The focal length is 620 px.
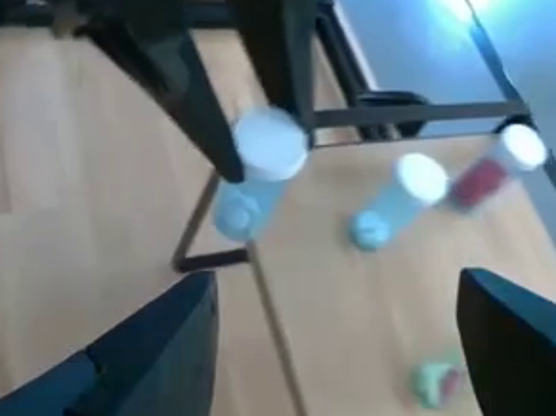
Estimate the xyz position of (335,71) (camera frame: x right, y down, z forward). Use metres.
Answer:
(0.057, -0.135, 0.608)

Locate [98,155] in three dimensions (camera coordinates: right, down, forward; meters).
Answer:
(-0.138, -0.041, 0.478)

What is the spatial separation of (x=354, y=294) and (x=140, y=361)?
0.851ft

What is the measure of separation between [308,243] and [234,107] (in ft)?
0.83

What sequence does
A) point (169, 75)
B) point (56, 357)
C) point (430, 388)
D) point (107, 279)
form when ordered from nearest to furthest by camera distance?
point (169, 75) < point (430, 388) < point (56, 357) < point (107, 279)

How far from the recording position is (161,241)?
0.46 m

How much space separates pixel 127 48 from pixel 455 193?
23.8 cm

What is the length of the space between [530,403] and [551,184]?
6.798 feet

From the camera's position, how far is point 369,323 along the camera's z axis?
31.8cm

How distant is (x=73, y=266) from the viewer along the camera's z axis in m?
0.43

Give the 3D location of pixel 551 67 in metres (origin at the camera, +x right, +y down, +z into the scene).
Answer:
(1.025, -0.527, 2.284)

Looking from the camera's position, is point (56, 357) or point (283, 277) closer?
point (283, 277)

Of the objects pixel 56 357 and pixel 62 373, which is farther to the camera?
pixel 56 357

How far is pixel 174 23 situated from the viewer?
20.0 centimetres

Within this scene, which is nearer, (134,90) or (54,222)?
(54,222)

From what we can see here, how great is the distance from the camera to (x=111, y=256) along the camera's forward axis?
44.3 centimetres

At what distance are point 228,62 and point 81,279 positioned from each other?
251 mm

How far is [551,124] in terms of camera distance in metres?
2.12

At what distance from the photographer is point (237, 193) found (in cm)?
24.1

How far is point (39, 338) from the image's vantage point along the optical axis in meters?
0.40

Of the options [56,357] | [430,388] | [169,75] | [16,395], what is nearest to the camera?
[16,395]

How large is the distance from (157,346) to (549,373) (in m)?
0.05

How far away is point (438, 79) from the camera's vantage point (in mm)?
2037
